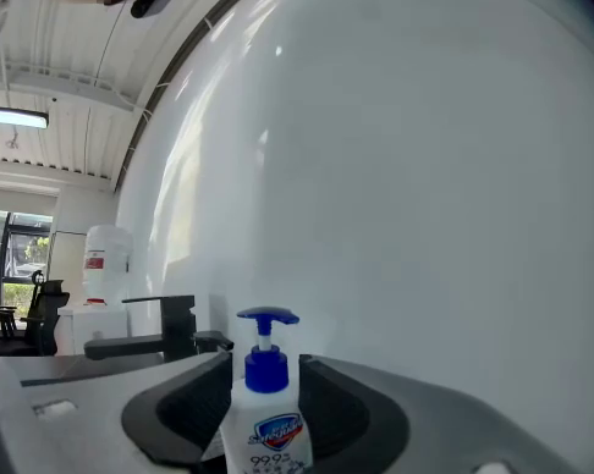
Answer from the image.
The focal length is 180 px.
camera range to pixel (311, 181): 8 in
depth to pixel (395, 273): 5 in
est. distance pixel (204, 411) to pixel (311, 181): 8 in
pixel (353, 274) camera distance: 6 in
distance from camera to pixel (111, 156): 72 in
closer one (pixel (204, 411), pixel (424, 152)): pixel (204, 411)
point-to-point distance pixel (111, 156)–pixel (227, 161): 124 in
